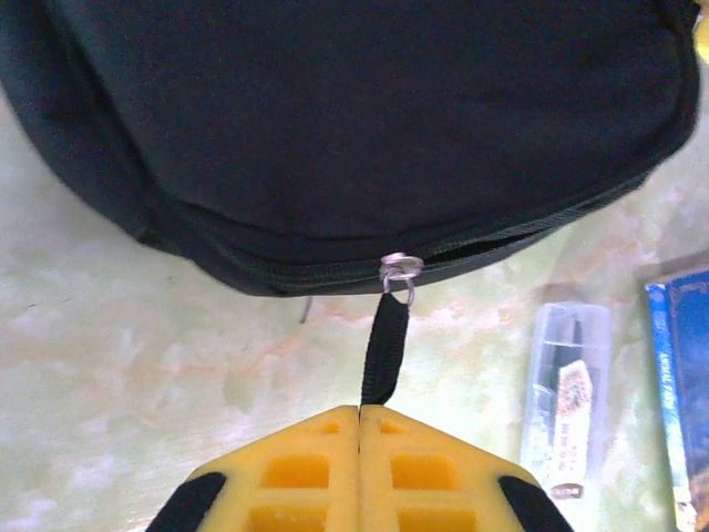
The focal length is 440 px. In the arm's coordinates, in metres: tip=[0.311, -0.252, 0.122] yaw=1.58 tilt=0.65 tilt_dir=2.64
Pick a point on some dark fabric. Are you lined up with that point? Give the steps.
Dark fabric: at (384, 349)
Going straight down, the gripper lands at: (278, 341)
Gap right in the picture ≈ 0.014 m
Gap up in the picture ≈ 0.008 m
Picture right, in the arm's axes = (cos(yaw), sin(yaw)) = (cos(1.58), sin(1.58)) = (-0.009, 1.000)
Picture up, in the arm's axes = (-sin(yaw), cos(yaw)) = (-1.000, -0.009)
Move = gap right × picture right + gap up × picture up = 0.014 × (-0.009, 1.000) + 0.008 × (-1.000, -0.009) = (-0.008, 0.014) m
Target = tip + move = (0.311, -0.252) + (-0.008, 0.014) = (0.303, -0.238) m
Distance to move = √((-0.008)² + 0.014²) = 0.016 m
Lined up (within 0.02 m)? 0.016 < 0.02, so yes
